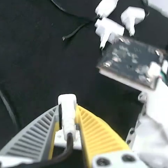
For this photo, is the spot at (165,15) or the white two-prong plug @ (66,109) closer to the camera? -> The white two-prong plug @ (66,109)
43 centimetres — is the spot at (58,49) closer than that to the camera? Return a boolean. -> True
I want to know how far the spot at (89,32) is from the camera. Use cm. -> About 31.4 centimetres
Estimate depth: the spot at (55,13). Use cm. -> About 29.0 centimetres
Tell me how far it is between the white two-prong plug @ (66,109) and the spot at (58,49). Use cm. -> About 16.4 centimetres
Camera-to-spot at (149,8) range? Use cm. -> About 45.1 centimetres
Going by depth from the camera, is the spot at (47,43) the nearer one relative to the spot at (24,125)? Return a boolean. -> False
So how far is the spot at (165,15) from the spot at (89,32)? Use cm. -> About 29.7 centimetres
